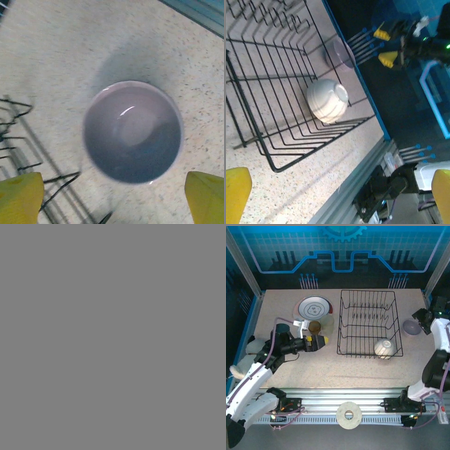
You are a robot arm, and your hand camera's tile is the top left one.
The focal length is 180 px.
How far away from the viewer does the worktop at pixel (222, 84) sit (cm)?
roughly 22.1 centimetres
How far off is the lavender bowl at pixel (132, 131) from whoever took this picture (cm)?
roughly 26.0 centimetres
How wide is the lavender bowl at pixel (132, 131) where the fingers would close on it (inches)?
roughly 4.3 inches
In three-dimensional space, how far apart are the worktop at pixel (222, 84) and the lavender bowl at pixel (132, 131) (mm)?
roughly 129 millimetres
